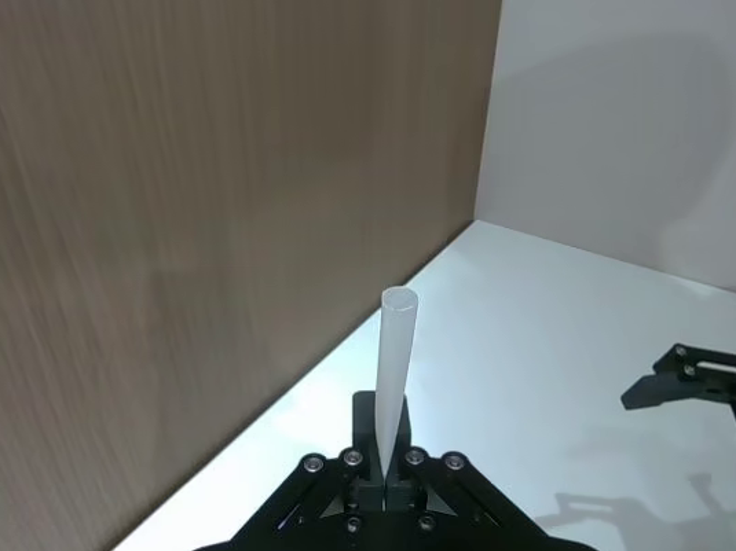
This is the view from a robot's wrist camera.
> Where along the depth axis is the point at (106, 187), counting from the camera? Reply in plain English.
Looking through the camera, the point at (106, 187) is about 11.1 inches away.
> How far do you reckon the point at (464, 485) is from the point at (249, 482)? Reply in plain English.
A string stretched from the point at (464, 485) to the point at (249, 482) would measure 12.5 inches.
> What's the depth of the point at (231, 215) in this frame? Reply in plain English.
Along the camera's viewing axis, the point at (231, 215) is 14.6 inches out.
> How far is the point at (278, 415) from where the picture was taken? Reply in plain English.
The scene depth at the point at (278, 415) is 18.8 inches.
